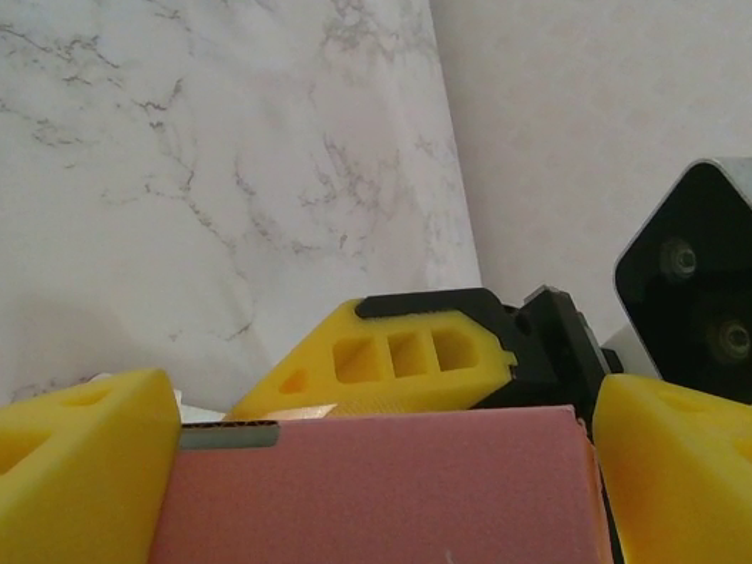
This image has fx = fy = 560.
The range from the camera to the pink box near (382, 494) is 7.6 cm.
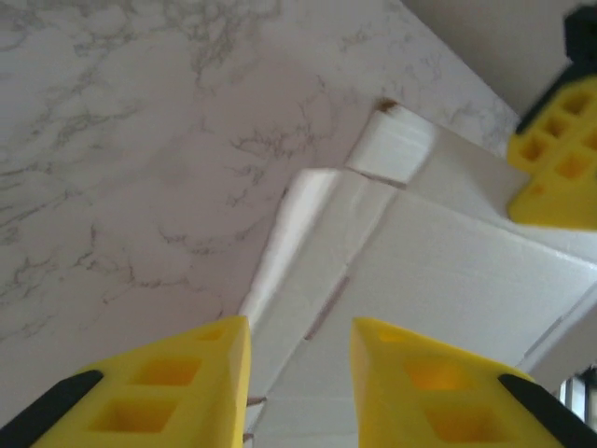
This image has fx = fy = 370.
The range from the camera to the paper box near (449, 271) is 17.7 cm.
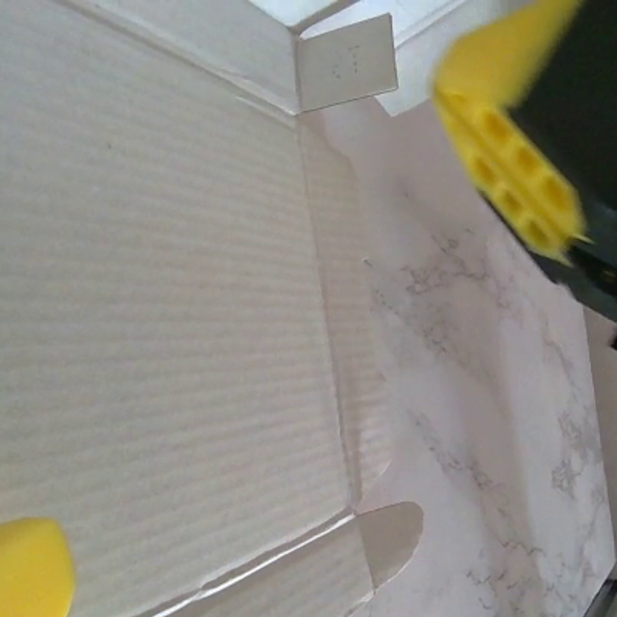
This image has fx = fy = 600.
The range from the camera to the paper box near (106, 308) is 12.6 cm.
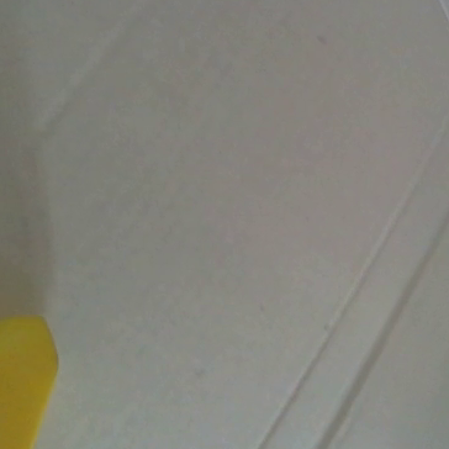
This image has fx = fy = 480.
The range from the camera to the white card near (232, 183) is 12.3 cm.
